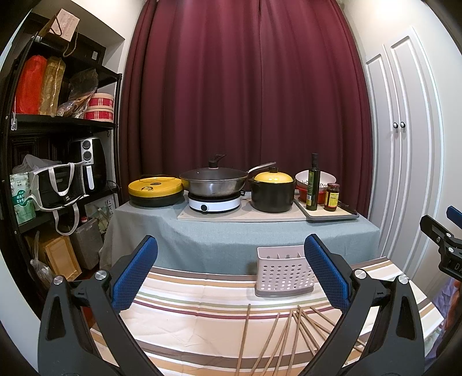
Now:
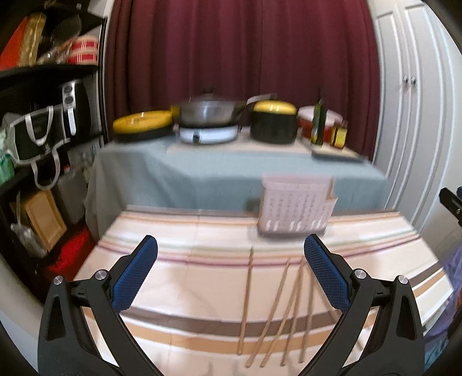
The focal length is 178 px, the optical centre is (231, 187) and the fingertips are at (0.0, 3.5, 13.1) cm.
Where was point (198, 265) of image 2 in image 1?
[206, 316]
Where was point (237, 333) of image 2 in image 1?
[234, 366]
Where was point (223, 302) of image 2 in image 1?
[224, 343]
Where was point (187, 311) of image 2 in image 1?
[196, 349]
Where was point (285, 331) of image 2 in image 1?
[271, 366]
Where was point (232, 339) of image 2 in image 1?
[230, 370]
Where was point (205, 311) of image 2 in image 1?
[210, 350]
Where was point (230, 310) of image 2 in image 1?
[230, 349]
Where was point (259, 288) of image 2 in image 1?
[253, 334]
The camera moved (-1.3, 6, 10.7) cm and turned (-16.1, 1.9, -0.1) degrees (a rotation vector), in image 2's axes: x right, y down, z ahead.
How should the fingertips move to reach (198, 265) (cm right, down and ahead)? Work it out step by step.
In image 1: (206, 316)
Lens distortion: too large to triangulate
Depth by eye ≈ 35.1 cm
Right of the camera ≈ -7.0 cm
Down from the camera ≈ 16.7 cm
From the fingertips = (right, down, depth) - fingertips = (-7.0, 16.7, 35.1) - (0.0, 3.5, 13.1) = (-7.0, 13.2, 22.0) cm
Between the fingers? no
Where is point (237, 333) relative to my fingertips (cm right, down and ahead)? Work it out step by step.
In image 1: (234, 366)
Lens distortion: too large to triangulate
Depth by eye ≈ 21.7 cm
Right of the camera ≈ 1.0 cm
Down from the camera ≈ 23.8 cm
From the fingertips = (right, down, depth) - fingertips = (1.0, 23.8, 21.7) - (0.0, 3.5, 13.1) = (1.0, 20.3, 8.6) cm
Between the fingers? no
